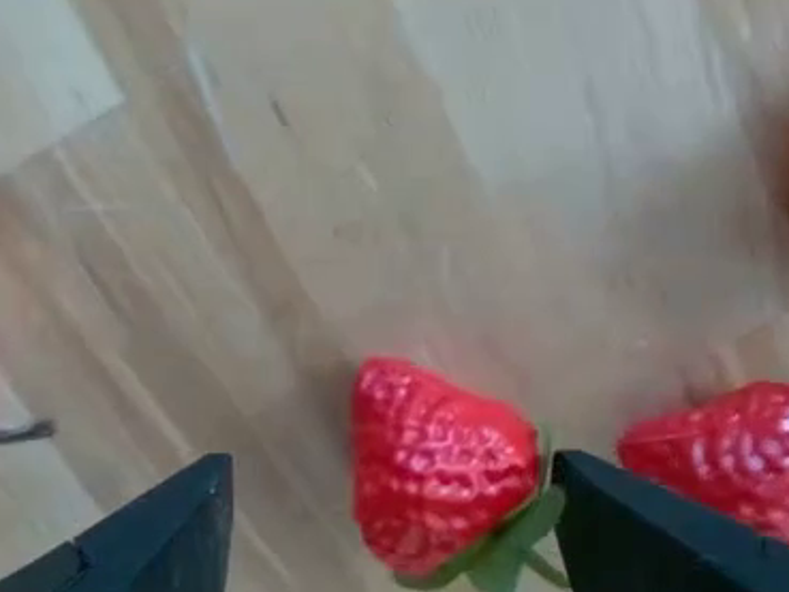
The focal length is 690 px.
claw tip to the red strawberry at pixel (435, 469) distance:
0.7 centimetres
